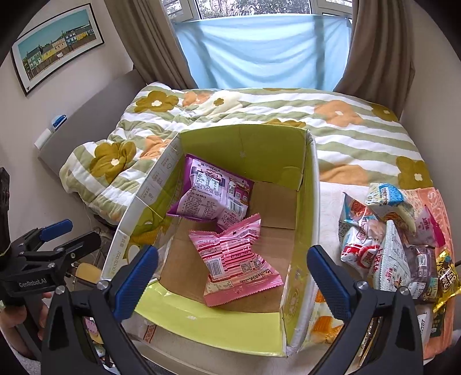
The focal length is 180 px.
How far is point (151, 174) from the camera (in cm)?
28.1
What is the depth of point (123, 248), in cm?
22.5
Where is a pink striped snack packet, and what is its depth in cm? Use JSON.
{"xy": [239, 272], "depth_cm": 22.4}
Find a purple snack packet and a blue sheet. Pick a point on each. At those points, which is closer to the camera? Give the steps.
Purple snack packet: pixel (213, 193), depth: about 27.2 cm
Blue sheet: pixel (266, 50), depth: about 97.3 cm
Comparison: 27.2 < 97.3
Closer: purple snack packet
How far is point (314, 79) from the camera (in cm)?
105.8
